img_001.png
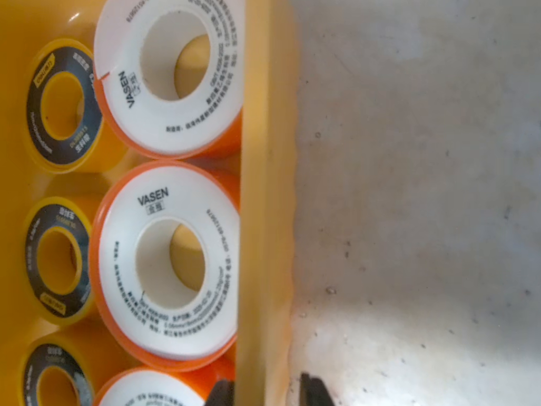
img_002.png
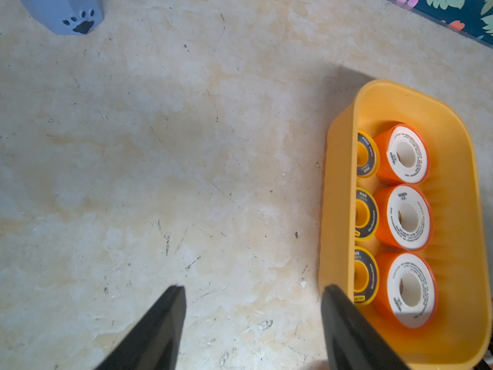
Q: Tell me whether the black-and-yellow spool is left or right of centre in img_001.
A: Left.
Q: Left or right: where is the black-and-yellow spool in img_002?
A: Right.
